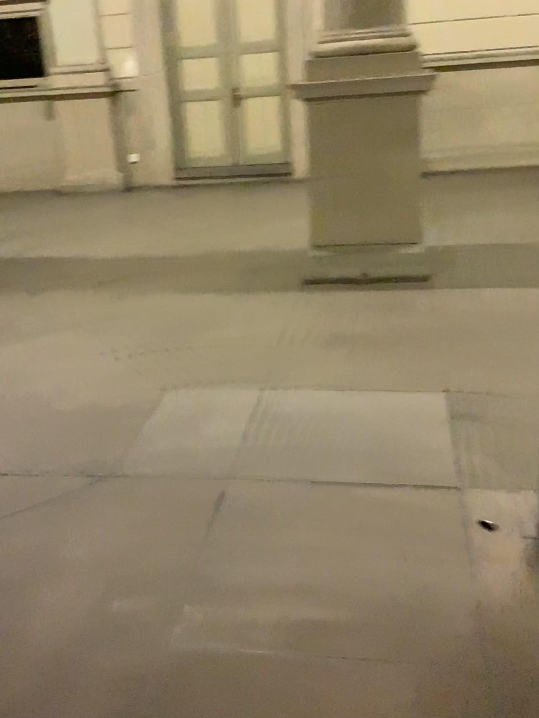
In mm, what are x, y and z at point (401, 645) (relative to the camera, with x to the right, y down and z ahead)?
(348, 756, 2204)

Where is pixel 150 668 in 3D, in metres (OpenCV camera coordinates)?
(-0.32, 0.81, 2.17)

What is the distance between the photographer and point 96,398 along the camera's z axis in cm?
390

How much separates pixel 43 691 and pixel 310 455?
4.70ft

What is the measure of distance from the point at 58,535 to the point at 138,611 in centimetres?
54

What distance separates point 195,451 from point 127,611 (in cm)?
100

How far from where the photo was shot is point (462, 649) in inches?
85.5

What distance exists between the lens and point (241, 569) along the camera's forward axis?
2560 millimetres

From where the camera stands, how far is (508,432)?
3325 millimetres

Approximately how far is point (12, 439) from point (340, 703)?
79.4 inches

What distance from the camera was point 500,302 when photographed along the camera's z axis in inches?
185

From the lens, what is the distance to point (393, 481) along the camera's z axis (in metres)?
3.01

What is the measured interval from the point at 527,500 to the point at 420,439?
568 millimetres

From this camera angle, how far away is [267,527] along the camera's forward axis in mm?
2773

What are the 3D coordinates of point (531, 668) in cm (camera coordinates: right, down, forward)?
(65, 77, 209)

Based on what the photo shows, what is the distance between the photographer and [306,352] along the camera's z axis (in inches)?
169

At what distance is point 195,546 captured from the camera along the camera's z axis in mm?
2690
